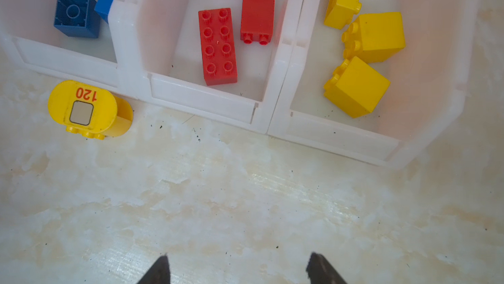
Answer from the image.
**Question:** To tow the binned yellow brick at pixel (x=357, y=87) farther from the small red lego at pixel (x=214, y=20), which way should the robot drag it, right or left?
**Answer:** right

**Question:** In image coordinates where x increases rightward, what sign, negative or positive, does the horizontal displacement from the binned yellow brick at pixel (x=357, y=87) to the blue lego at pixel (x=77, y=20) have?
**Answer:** negative

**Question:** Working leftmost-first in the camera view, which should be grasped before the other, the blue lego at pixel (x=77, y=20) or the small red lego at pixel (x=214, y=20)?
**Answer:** the blue lego

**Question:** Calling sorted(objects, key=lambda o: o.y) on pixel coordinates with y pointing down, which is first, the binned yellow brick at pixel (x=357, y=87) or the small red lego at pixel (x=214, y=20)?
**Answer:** the small red lego

